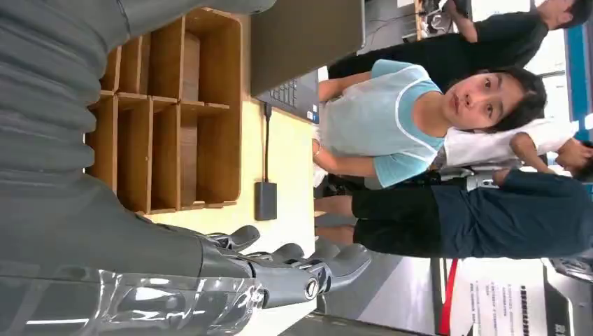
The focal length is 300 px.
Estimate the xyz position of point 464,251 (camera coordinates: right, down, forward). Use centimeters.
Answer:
(81.3, 39.5, 145.6)

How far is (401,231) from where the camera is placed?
1.582 metres

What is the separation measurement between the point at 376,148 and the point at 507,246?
0.855 meters

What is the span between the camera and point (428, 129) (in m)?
0.988

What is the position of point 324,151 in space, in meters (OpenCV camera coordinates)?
(0.103, -0.069, 1.129)

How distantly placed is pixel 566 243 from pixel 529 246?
139mm

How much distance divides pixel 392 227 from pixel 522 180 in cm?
63.5

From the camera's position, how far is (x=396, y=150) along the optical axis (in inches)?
41.28

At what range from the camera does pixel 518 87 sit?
2.691ft

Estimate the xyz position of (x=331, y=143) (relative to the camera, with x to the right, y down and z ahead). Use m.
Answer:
(0.134, -0.101, 1.164)

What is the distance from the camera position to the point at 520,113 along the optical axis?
2.741ft

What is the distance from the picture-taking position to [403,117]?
3.324 ft

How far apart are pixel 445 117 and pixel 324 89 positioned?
0.477 m

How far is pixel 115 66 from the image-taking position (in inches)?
10.81

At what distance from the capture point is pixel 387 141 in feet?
3.432

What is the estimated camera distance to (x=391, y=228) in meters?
1.616
